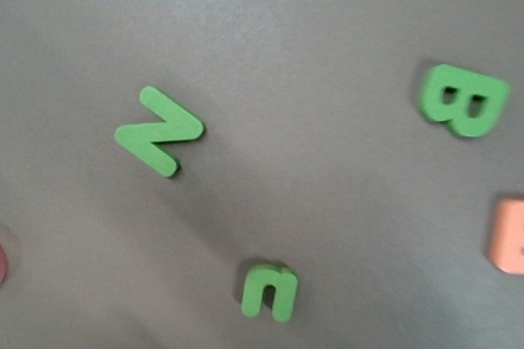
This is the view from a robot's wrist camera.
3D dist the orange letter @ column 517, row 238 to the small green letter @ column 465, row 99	6.4 centimeters.
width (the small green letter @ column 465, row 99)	3.3 centimeters.
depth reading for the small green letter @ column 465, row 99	18.7 centimeters.
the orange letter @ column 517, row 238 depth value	19.6 centimeters.
